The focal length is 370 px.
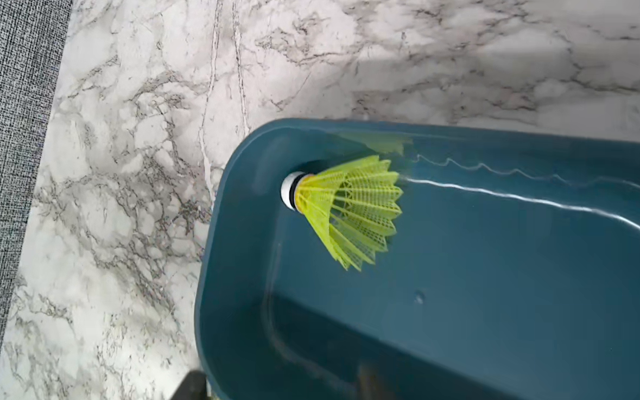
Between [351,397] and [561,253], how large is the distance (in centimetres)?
14.4

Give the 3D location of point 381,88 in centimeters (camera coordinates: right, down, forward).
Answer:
(4.2, -7.4, 26.3)

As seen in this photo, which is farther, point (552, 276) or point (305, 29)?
point (305, 29)

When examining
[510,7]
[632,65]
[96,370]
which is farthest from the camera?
[96,370]

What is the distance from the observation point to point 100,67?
1.498 ft

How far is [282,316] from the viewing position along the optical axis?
0.28m

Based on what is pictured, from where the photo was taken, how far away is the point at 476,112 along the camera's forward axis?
23.1cm

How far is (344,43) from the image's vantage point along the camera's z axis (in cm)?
28.1

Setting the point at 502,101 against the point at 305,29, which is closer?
the point at 502,101

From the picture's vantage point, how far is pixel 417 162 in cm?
22.1

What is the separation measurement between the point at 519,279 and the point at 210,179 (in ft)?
0.82

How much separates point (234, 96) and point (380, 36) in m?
0.14

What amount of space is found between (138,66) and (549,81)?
40.7 cm

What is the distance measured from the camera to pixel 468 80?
0.24 m

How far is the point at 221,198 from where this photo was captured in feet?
0.77

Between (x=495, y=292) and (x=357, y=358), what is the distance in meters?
0.09

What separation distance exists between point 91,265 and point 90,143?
0.15m

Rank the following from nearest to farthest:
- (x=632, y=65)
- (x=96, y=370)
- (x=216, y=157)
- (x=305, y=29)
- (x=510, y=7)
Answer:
(x=632, y=65), (x=510, y=7), (x=305, y=29), (x=216, y=157), (x=96, y=370)

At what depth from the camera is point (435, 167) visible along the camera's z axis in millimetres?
223

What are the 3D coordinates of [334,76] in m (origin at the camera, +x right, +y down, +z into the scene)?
(0.010, -0.090, 0.282)

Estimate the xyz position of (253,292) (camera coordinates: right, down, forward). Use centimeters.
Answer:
(-5.1, 6.4, 27.2)

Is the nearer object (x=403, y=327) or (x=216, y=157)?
(x=403, y=327)

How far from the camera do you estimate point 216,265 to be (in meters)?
0.24
